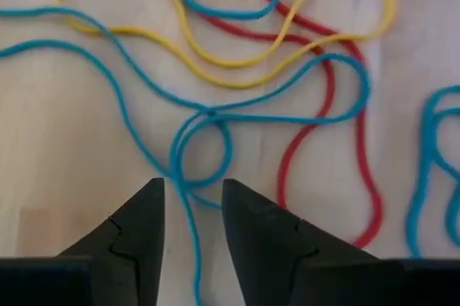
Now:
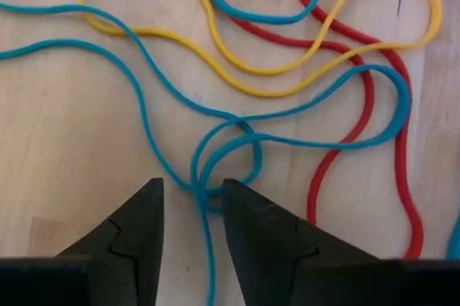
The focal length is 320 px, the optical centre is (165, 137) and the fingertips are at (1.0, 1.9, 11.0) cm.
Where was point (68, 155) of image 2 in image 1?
[53, 149]
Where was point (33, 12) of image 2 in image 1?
[13, 15]
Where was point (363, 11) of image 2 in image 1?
[323, 5]
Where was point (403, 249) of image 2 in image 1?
[365, 224]
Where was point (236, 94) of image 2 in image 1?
[207, 87]
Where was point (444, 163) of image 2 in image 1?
[401, 142]
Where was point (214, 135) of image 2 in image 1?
[189, 125]
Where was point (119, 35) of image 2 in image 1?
[96, 35]
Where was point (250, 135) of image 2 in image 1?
[222, 124]
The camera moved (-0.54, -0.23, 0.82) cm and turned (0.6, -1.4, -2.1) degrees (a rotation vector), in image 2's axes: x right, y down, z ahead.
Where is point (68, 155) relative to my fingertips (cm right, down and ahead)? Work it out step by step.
Same point in image 1: (53, 149)
Lens distortion: small
Corrected for the turn = (53, 149) rotated by (-0.6, 1.4, 2.1) degrees = (61, 148)
Disparity in x = 61 − 68 = -7 px, too small to triangulate
Estimated depth ≈ 11.0 cm
Right of the camera = (x − centre x) × depth / focal length = (68 − 165) × 11.0 / 320 = -3.3 cm
Down from the camera = (y − centre y) × depth / focal length = (155 − 137) × 11.0 / 320 = 0.6 cm
From the fingertips = (right, down, depth) − fingertips = (-3.3, 0.6, 11.0) − (1.0, 1.9, 11.0) = (-4.3, -1.3, 0.0) cm
Between the fingers? maybe
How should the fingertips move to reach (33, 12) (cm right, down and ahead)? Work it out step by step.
Same point in image 1: (13, 15)
Lens distortion: small
Corrected for the turn = (13, 15) rotated by (-0.6, 1.4, 2.1) degrees = (27, 15)
Disparity in x = 27 − 33 = -6 px, too small to triangulate
Estimated depth ≈ 11.0 cm
Right of the camera = (x − centre x) × depth / focal length = (33 − 165) × 11.0 / 320 = -4.5 cm
Down from the camera = (y − centre y) × depth / focal length = (12 − 137) × 11.0 / 320 = -4.3 cm
From the fingertips = (right, down, depth) − fingertips = (-4.5, -4.3, 11.0) − (1.0, 1.9, 11.0) = (-5.5, -6.2, 0.0) cm
Between the fingers? no
